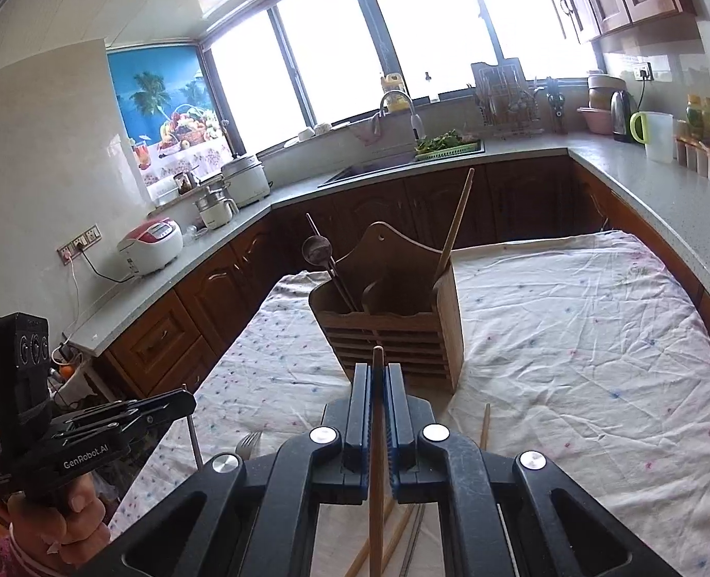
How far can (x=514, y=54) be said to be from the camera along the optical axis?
1.291m

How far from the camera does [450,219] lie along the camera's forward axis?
4.270ft

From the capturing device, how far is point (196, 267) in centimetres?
117.0

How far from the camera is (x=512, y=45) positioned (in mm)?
1262

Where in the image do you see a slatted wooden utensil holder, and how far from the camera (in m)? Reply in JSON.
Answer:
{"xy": [393, 328], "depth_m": 0.313}

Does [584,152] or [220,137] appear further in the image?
[220,137]

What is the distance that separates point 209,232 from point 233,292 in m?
0.417

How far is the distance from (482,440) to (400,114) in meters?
1.727

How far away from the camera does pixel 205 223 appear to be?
154.4 centimetres

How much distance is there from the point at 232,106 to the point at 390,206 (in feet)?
5.699

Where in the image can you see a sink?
(393,158)

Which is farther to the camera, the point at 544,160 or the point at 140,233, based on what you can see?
the point at 140,233

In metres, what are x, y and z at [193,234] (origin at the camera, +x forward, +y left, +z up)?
(1.598, 0.903, 0.299)

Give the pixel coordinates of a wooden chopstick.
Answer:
(377, 452)

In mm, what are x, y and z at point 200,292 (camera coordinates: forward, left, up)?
(1184, 628, -15)

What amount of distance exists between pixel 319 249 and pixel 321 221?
1.204 m

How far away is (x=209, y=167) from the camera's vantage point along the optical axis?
6.600 ft

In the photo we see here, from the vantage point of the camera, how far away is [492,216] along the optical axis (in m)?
1.220

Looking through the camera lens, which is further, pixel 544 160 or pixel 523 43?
pixel 523 43

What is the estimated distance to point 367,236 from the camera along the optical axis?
0.346 metres
